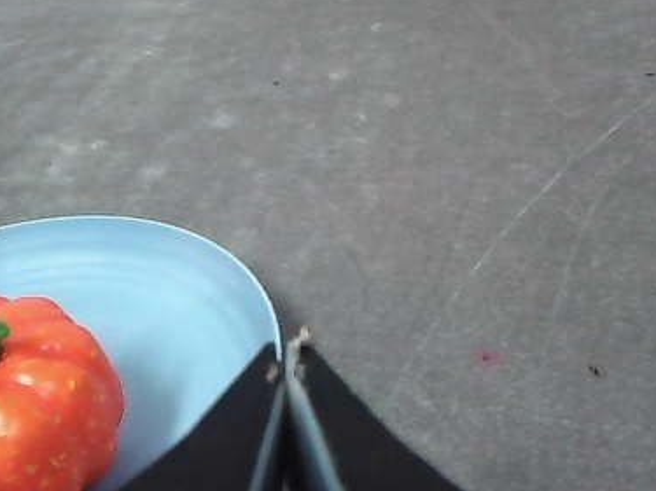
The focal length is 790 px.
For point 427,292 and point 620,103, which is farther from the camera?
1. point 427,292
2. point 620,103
2. point 620,103
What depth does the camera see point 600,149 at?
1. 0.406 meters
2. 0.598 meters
1. 0.406 meters
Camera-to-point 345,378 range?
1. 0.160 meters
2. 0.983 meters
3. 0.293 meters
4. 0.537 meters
3. 0.293 meters
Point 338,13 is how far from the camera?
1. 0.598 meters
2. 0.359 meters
1. 0.598 meters
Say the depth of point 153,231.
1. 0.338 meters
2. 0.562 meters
1. 0.338 meters
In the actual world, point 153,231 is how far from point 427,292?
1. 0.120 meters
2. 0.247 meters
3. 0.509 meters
1. 0.120 meters
